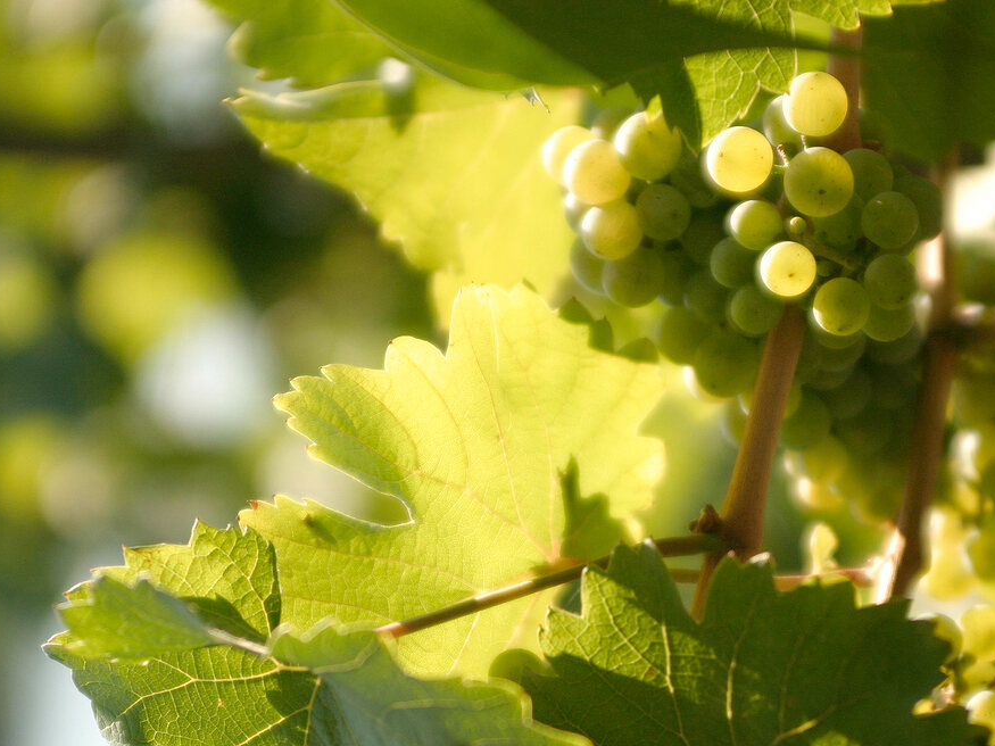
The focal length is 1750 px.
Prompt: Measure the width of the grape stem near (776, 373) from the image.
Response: 0.7 cm.

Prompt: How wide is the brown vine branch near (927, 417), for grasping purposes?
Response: 0.8 cm.

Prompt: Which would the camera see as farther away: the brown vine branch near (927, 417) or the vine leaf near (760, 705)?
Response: The brown vine branch.

